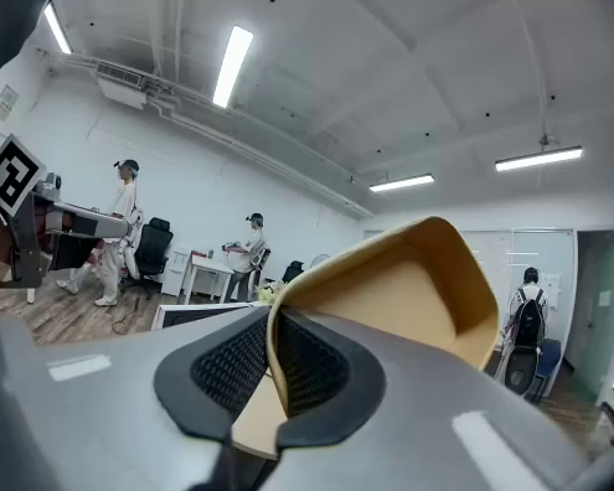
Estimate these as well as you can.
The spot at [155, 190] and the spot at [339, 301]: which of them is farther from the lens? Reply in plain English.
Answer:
That would be the spot at [155, 190].
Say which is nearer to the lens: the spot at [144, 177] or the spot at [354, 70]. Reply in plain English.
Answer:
The closer one is the spot at [354, 70].
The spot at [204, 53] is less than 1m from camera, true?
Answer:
Nope.
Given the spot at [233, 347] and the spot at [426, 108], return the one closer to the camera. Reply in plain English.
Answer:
The spot at [233, 347] is closer to the camera.
